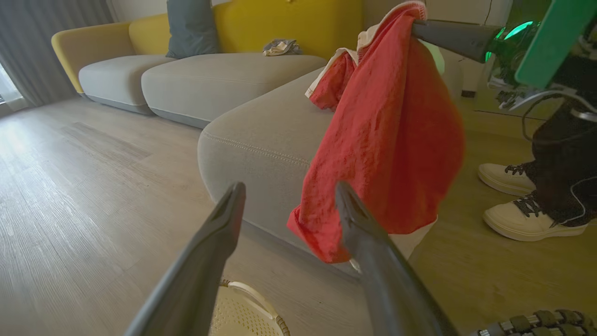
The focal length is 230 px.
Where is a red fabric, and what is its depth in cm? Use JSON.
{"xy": [390, 150], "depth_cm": 22.7}
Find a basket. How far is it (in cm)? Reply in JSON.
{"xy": [245, 316], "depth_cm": 45.7}
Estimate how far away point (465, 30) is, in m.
0.174
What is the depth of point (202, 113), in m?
1.203
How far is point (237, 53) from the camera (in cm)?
136.6
